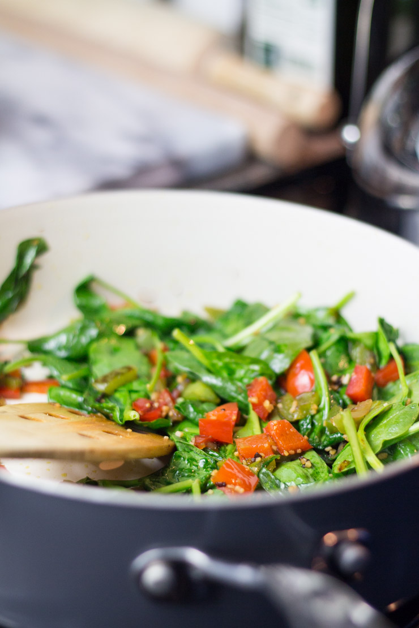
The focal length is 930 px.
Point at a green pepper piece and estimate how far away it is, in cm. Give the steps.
Location: (115, 379)
Endpoints: (93, 387), (136, 370)
Apparent span = sqrt((136 - 93)^2 + (387 - 370)^2) = 46 px
Actual span ≈ 2.4 cm
Distance = focal length * actual span / apparent span = 930 * 2.4 / 46 = 48.5 cm
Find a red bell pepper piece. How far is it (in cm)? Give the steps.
Location: (286, 438)
Endpoints: (268, 423), (306, 451)
Apparent span = sqrt((306 - 268)^2 + (451 - 423)^2) = 47 px
Actual span ≈ 2.2 cm
Distance = focal length * actual span / apparent span = 930 * 2.2 / 47 = 43.5 cm
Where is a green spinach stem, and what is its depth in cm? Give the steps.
Location: (354, 443)
Endpoints: (345, 409), (363, 474)
Apparent span = sqrt((363 - 345)^2 + (474 - 409)^2) = 67 px
Actual span ≈ 3.1 cm
Distance = focal length * actual span / apparent span = 930 * 3.1 / 67 = 43.0 cm
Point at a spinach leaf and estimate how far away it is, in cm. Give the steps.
Location: (207, 377)
Endpoints: (166, 353), (247, 401)
Apparent span = sqrt((247 - 166)^2 + (401 - 353)^2) = 94 px
Actual span ≈ 4.9 cm
Distance = focal length * actual span / apparent span = 930 * 4.9 / 94 = 48.5 cm
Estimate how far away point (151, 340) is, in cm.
53.3
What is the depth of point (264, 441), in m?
0.438
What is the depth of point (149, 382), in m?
0.496
